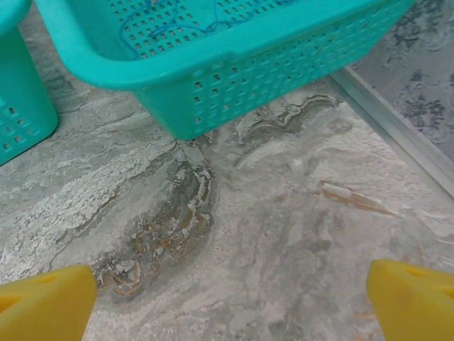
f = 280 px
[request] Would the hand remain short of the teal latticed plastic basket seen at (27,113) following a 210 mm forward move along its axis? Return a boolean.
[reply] False
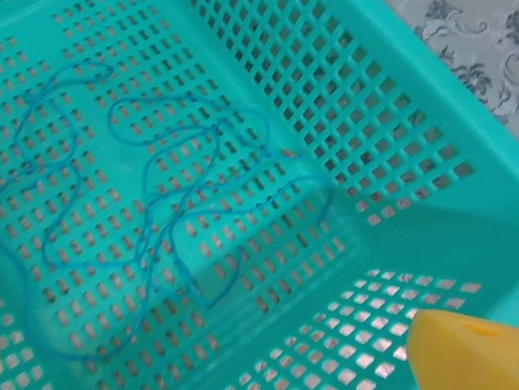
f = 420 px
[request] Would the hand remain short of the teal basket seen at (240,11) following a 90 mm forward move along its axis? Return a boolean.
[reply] True
